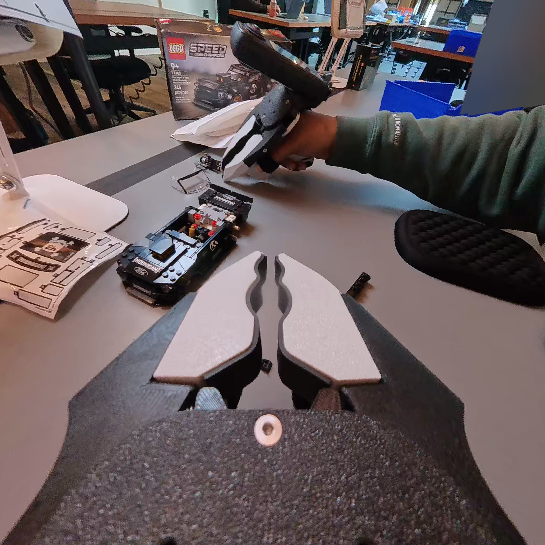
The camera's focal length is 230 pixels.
<question>Looking at this photo, what's the depth of the surface at (385, 396), in cm?</question>
<answer>6.0 cm</answer>
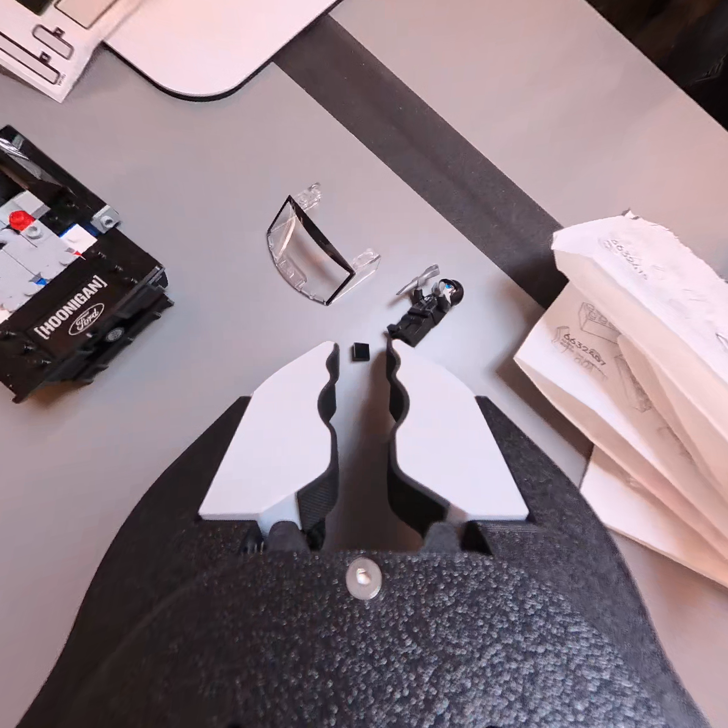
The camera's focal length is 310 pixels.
<question>Looking at this photo, what's the depth of the surface at (643, 182), in cm?</question>
<answer>18.9 cm</answer>
